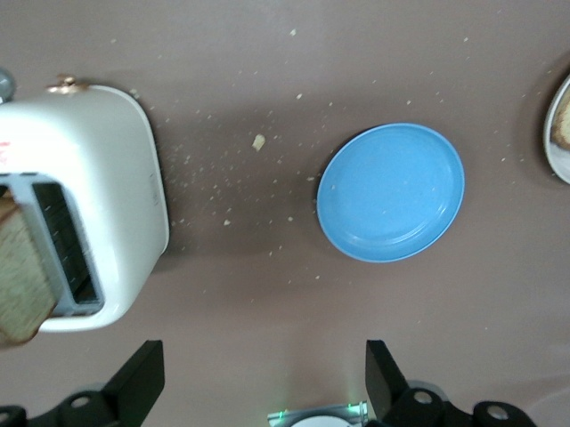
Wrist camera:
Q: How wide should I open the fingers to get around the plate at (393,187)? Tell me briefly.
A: I'd say 19.9 cm.
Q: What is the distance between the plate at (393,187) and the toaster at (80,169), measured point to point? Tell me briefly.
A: That's roughly 36.6 cm.
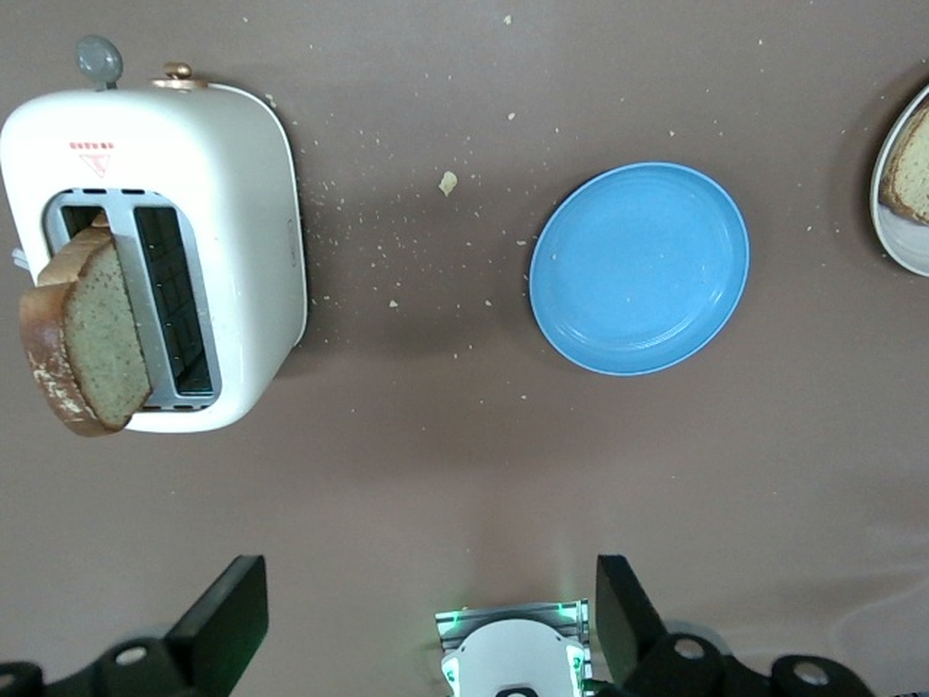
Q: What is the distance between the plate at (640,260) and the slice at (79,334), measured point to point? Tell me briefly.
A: That's roughly 43.2 cm.
